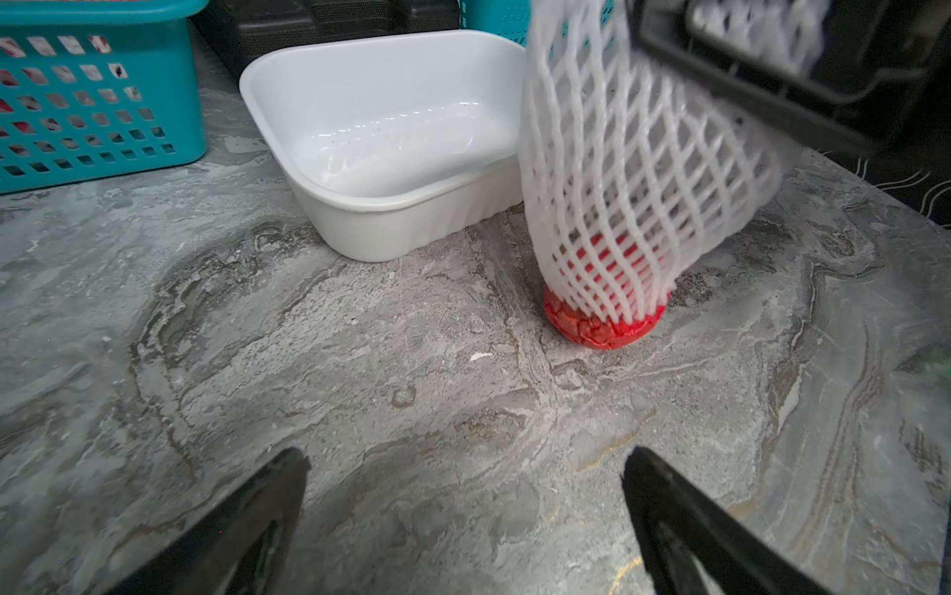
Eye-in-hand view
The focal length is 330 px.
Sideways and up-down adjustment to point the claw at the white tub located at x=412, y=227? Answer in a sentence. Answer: Shift it 34 mm to the left and 24 mm up.
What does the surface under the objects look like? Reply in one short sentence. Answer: It is a grey surface with a marble-like pattern.
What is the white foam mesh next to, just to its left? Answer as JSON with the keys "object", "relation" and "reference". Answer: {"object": "white foam mesh", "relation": "next to", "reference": "white tub"}
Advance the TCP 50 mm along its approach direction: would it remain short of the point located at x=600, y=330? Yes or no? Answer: yes
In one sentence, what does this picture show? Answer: A gripper's view of a grey marble-patterned surface with an empty white tub, teal baskets, and a white foam mesh sleeve around something red.
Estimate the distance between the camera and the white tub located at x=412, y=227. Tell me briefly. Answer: 203 mm, roughly.
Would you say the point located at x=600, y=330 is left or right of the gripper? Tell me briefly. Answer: Right for the point located at x=600, y=330.
